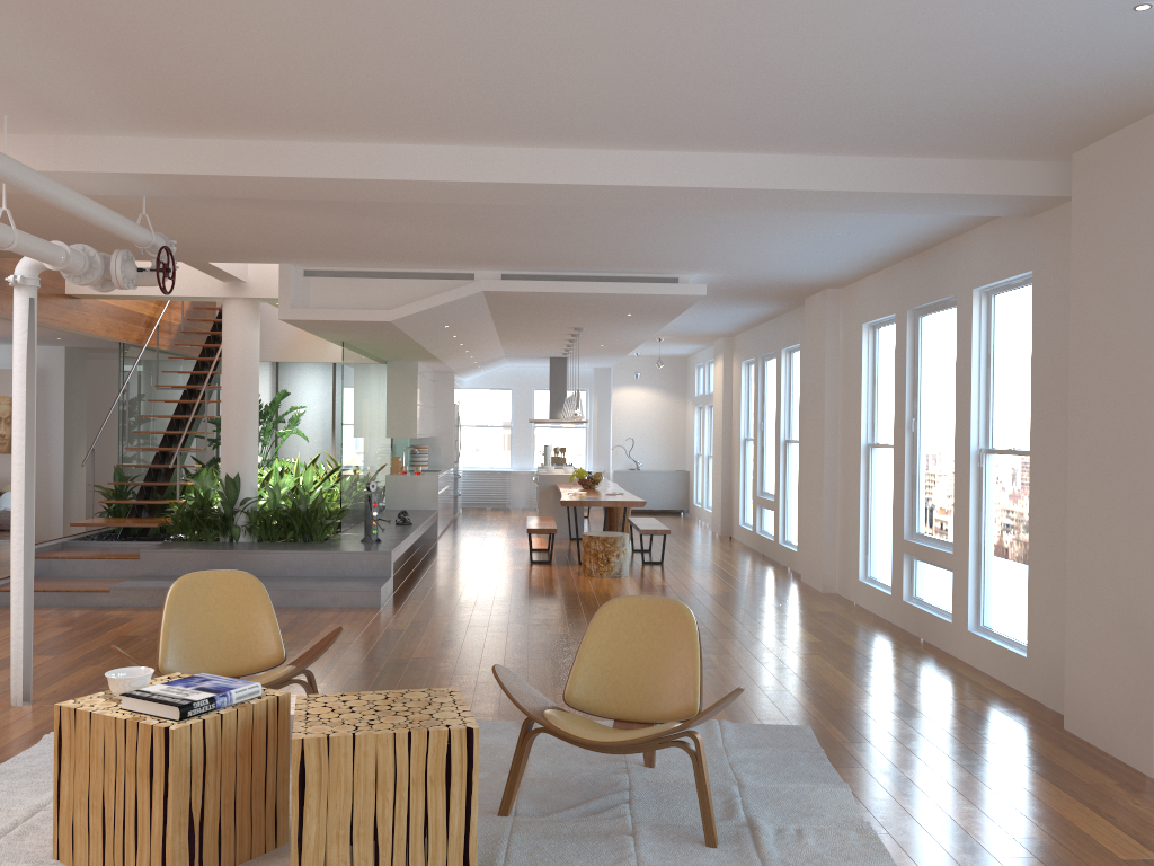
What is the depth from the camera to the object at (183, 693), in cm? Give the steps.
Opposite edges: (133, 711), (251, 681)
Physical span across the line of sight ≈ 39.8 cm
Apparent span = √((251 - 133)² + (711 - 681)²) = 122 px
Focal length ≈ 1000 px
Distance = focal length · physical span / apparent span = 1000 · 39.8 / 122 = 326.2 cm
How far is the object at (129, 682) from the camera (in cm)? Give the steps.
Opposite edges: (108, 685), (154, 670)
Physical span across the line of sight ≈ 16.0 cm
Apparent span = √((154 - 108)² + (685 - 670)²) = 48 px
Distance = focal length · physical span / apparent span = 1000 · 16.0 / 48 = 333.3 cm
